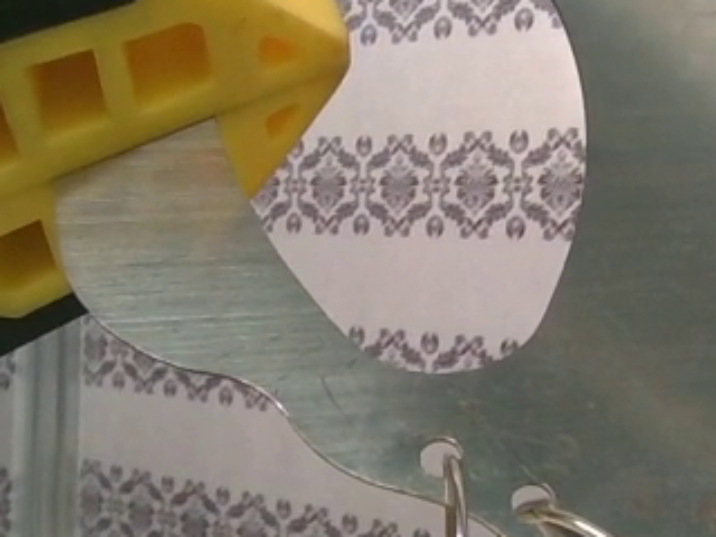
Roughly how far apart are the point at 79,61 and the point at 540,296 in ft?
1.566

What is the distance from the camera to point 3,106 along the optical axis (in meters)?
0.096

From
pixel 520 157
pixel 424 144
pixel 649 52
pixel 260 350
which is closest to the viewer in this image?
pixel 260 350

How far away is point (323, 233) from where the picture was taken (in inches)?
25.53

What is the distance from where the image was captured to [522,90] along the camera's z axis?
561 mm

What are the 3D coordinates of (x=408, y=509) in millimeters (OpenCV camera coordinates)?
(36, 167, 608)

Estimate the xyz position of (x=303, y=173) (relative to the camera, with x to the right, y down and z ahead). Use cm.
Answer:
(-3.9, -7.0, 66.1)

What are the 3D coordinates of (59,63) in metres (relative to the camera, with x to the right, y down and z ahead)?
(-0.033, -0.023, 0.101)

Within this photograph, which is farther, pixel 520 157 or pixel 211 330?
pixel 520 157

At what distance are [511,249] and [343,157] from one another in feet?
0.483

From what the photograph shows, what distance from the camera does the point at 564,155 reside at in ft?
1.787

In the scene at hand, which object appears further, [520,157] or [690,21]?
[520,157]

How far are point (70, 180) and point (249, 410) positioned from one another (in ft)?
1.960

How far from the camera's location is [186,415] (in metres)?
0.728

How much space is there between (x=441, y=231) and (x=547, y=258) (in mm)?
78

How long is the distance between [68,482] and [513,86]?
20.52 inches

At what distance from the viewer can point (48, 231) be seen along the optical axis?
11.1cm

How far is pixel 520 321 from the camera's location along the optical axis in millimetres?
562

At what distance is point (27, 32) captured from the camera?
9.2 cm

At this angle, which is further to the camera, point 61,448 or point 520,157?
point 61,448

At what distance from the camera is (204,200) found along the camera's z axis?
0.365ft

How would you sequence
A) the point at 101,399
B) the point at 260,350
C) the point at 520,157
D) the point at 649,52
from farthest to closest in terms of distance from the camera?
the point at 101,399, the point at 520,157, the point at 649,52, the point at 260,350
